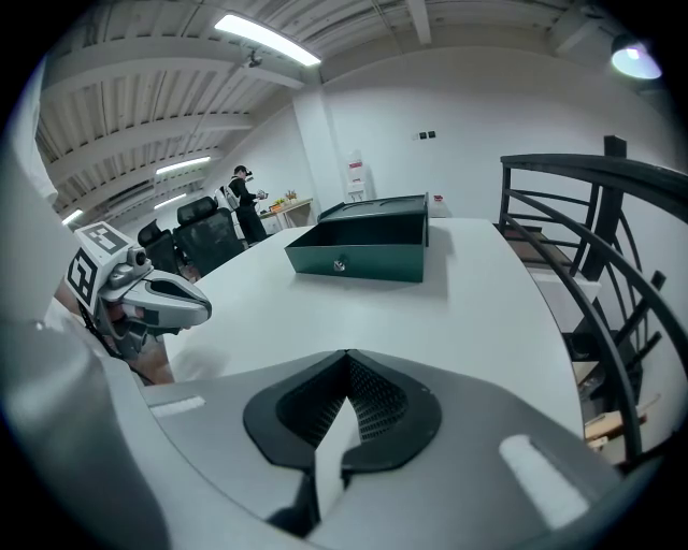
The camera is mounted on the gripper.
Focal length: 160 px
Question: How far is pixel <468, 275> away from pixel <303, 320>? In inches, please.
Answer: ~9.8in

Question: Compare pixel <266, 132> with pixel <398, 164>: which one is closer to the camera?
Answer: pixel <398, 164>

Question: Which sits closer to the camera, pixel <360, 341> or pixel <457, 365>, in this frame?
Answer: pixel <457, 365>

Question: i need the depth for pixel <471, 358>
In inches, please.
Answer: ~4.8in

